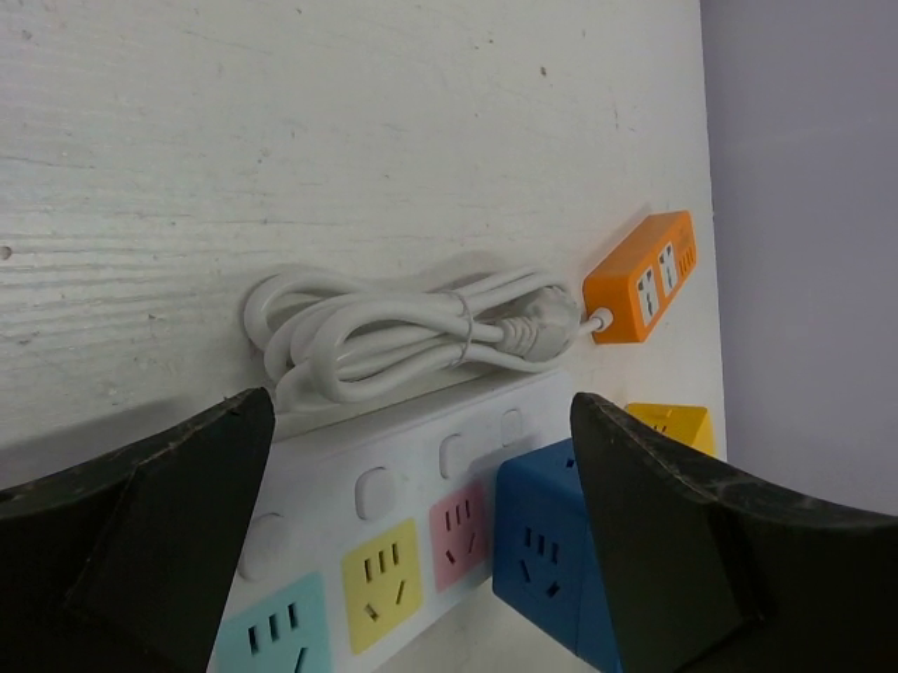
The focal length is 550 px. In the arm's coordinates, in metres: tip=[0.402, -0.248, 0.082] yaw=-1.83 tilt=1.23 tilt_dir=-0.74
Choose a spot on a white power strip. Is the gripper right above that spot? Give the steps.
White power strip: pixel (366, 494)
Going straight down, the gripper lands at: (340, 402)
Error right in the image ~ 0.010 m
Error up in the image ~ -0.028 m
Image right, in the arm's axes = (cos(yaw), sin(yaw)) = (cos(-1.83), sin(-1.83)) = (-0.256, -0.967)
Image up, in the arm's axes = (-sin(yaw), cos(yaw)) = (0.967, -0.256)
Move = error right * image right + error up * image up = 0.010 * (-0.256, -0.967) + (-0.028) * (0.967, -0.256) = (-0.030, -0.003) m
Goal = tip + move = (0.402, -0.248) + (-0.030, -0.003) = (0.372, -0.251) m
Length of the move = sqrt((-0.030)**2 + (-0.003)**2) = 0.030 m
Lined up (within 0.02 m)? 0.030 >= 0.02, so no
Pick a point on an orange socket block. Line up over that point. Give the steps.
Orange socket block: pixel (637, 281)
Going straight down, the gripper lands at: (340, 402)
Error right in the image ~ 0.243 m
Error up in the image ~ 0.079 m
Image right, in the arm's axes = (cos(yaw), sin(yaw)) = (cos(-1.83), sin(-1.83)) = (-0.256, -0.967)
Image up, in the arm's axes = (-sin(yaw), cos(yaw)) = (0.967, -0.256)
Move = error right * image right + error up * image up = 0.243 * (-0.256, -0.967) + 0.079 * (0.967, -0.256) = (0.014, -0.255) m
Goal = tip + move = (0.402, -0.248) + (0.014, -0.255) = (0.416, -0.503) m
Length of the move = sqrt(0.014**2 + (-0.255)**2) = 0.255 m
Lined up before the move (within 0.02 m)? 0.255 >= 0.02, so no
